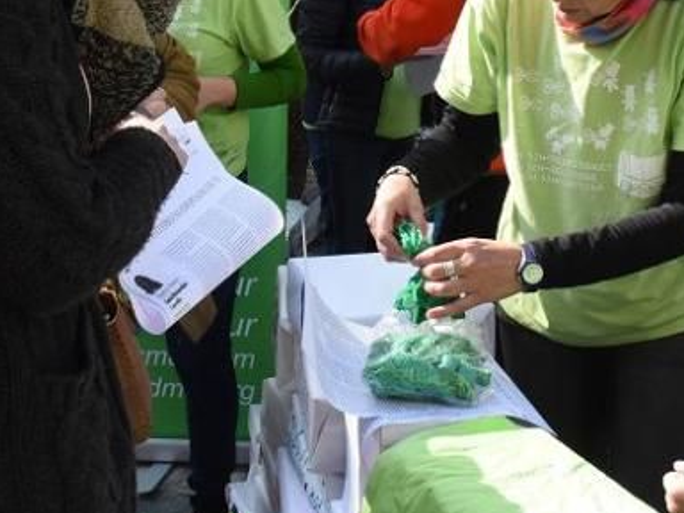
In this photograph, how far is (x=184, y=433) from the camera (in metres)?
4.46

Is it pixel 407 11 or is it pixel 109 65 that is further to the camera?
pixel 407 11

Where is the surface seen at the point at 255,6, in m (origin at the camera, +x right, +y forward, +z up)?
(-0.23, 3.59, 0.67)

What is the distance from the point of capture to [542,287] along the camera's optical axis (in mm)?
2212

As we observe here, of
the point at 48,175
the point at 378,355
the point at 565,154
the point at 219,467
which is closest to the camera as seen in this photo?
the point at 48,175

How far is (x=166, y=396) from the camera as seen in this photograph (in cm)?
444

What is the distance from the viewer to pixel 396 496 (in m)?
1.66

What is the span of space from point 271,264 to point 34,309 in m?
3.08

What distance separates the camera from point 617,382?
2.50 meters

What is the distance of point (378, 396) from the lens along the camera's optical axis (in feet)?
6.62

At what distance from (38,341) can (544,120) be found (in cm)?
135

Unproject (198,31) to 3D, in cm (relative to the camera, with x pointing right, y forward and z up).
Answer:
(-38, 357, 60)

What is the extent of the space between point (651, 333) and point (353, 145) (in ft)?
8.54

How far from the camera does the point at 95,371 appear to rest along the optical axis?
1445 mm

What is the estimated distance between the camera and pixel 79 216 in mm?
1275

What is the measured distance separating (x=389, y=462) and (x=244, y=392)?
2.77 meters

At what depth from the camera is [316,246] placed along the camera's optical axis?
630 centimetres

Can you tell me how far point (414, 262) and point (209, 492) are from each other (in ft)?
5.23

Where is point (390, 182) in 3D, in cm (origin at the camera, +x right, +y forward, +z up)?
(9, 256, 14)

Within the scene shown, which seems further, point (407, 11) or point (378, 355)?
point (407, 11)

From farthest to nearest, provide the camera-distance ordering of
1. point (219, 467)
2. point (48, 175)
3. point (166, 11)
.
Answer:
point (219, 467), point (166, 11), point (48, 175)

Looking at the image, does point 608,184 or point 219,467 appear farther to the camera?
point 219,467

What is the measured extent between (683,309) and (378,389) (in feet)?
2.40
